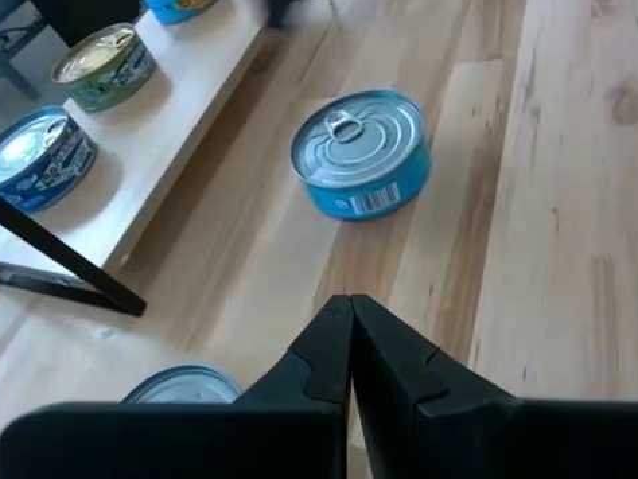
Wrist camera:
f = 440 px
(1) Please work out how wide the blue-labelled tin at [360, 156] is. (Unit: inches)
Solution: roughly 3.1 in
(2) In the actual world, the blue-labelled tin at [360, 156] is how far from the silver-lidded tin at [190, 384] (inches)?
Solution: Roughly 6.1 in.
(3) What is the distance between the camera and the gold-lidded tin at [105, 67] (inches)?
Solution: I'd estimate 14.4 in.
